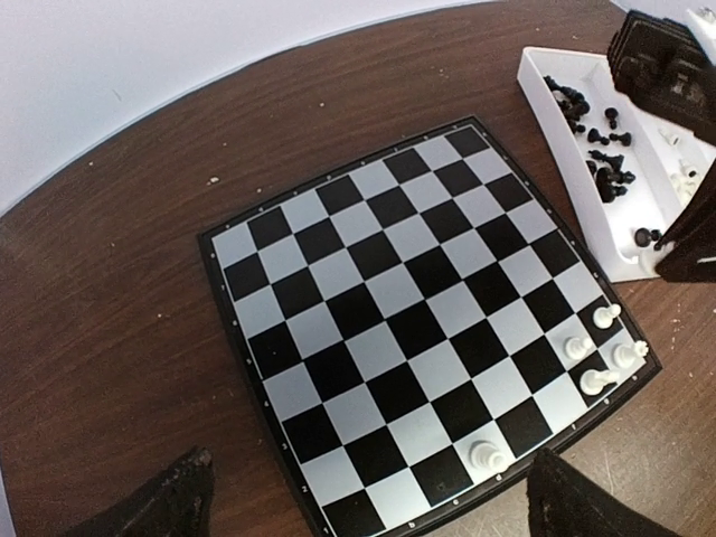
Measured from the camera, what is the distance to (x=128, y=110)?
0.407m

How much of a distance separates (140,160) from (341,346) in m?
0.330

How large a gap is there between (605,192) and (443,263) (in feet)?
0.568

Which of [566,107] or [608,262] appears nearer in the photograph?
[608,262]

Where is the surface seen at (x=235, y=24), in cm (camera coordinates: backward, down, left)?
(-38.3, -32.4, 16.9)

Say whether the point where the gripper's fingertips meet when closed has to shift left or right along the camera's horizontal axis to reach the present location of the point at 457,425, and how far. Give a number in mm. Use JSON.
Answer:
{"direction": "right", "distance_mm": 56}

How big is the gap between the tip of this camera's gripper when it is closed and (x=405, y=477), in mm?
146

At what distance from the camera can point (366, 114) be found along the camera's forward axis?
0.361 metres

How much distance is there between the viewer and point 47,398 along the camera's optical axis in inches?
10.48

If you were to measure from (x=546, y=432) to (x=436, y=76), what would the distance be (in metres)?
0.371

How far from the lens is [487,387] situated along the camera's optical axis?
235 millimetres

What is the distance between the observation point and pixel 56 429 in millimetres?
254

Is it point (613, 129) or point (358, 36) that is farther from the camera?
point (358, 36)

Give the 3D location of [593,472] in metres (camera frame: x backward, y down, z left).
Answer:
(-0.217, 0.141, -0.164)

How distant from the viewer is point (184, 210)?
0.333 m

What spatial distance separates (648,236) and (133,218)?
494mm

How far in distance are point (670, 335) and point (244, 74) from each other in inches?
21.30

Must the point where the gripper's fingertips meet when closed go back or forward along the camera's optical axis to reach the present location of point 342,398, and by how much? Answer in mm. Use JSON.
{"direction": "forward", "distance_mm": 147}

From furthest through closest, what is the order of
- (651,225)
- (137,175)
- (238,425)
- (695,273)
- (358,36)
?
(358,36), (137,175), (651,225), (238,425), (695,273)

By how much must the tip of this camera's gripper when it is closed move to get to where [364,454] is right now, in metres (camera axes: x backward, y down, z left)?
(-0.132, 0.059, 0.004)

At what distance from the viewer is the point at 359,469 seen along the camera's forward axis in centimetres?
22.2

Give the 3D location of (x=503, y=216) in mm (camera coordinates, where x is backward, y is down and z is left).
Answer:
(-285, -50, -108)

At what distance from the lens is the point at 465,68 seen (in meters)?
0.385

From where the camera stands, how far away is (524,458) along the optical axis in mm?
215

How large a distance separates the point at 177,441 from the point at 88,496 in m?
0.118

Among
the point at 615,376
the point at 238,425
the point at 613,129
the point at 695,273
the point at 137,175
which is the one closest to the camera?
the point at 695,273
